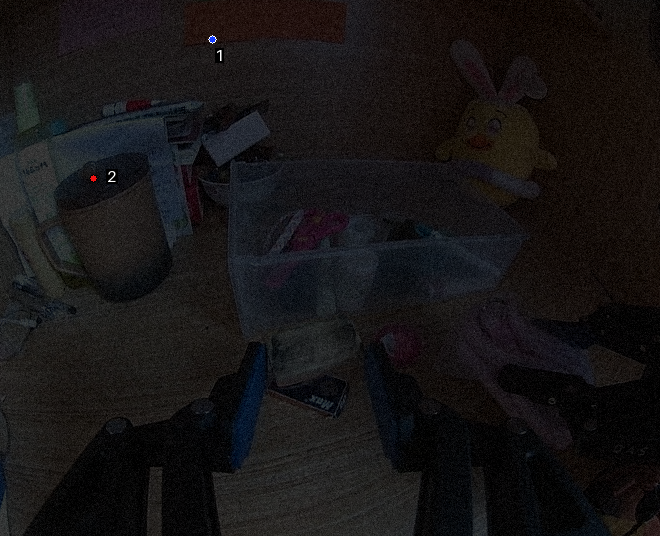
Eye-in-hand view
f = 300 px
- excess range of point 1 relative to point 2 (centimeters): 9.4
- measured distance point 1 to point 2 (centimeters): 23.6
